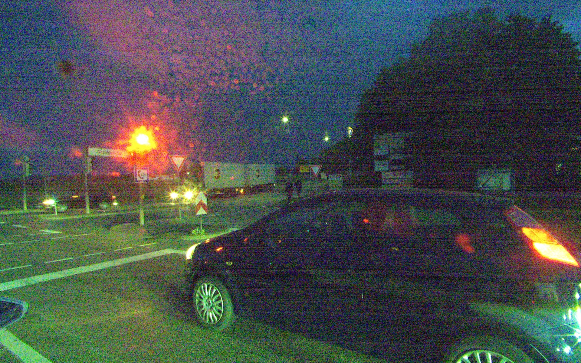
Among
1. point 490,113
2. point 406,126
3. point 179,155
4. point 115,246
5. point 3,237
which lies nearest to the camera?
point 115,246

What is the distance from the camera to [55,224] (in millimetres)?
13180

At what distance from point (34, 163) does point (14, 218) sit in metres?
7.44

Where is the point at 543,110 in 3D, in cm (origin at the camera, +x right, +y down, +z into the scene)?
(1580, -460, 1861)

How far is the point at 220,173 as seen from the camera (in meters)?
33.4

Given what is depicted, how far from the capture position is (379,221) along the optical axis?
236 cm

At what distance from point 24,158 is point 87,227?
14573 millimetres

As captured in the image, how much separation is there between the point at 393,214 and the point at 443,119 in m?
19.7

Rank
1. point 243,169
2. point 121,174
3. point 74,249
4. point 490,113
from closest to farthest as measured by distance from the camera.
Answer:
point 74,249, point 121,174, point 490,113, point 243,169

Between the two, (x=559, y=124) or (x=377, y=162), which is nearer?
(x=559, y=124)

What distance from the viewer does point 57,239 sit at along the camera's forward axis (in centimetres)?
905

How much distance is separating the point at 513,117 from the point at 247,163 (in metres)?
28.3

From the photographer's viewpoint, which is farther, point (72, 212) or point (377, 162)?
point (377, 162)

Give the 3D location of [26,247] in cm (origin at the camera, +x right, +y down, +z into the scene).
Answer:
(-687, 151, 771)

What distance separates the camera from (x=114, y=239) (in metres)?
9.07

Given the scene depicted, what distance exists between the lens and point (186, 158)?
45.4ft

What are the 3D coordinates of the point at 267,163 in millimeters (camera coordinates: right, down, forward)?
(-3431, -3327, 44121)

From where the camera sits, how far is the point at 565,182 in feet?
97.5

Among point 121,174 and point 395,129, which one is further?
point 395,129

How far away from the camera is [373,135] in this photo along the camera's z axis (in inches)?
985

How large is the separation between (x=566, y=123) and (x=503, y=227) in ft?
81.4

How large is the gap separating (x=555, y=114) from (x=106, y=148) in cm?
2707

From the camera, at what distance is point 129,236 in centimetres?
965
